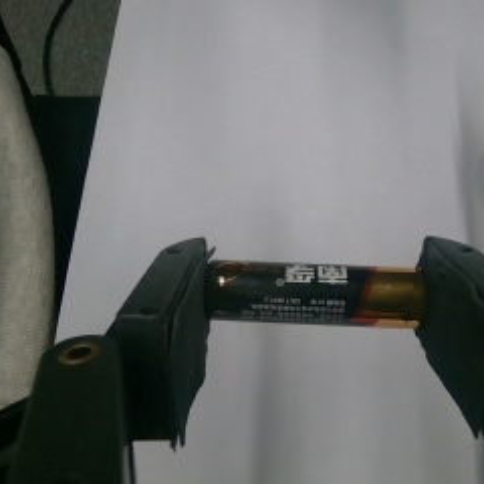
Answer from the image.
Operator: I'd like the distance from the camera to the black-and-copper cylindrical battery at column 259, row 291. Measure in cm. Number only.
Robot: 8
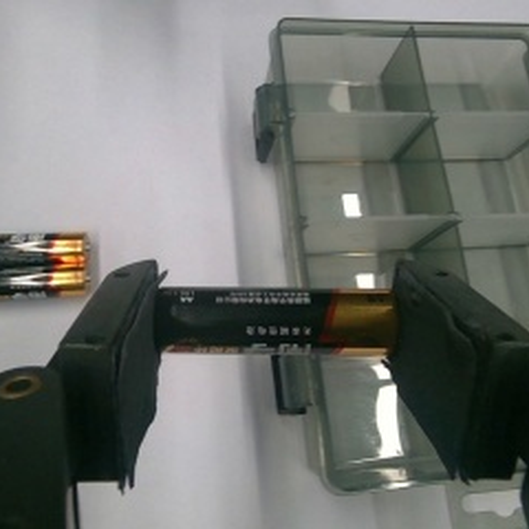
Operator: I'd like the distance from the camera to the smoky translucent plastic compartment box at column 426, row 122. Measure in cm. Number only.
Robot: 21
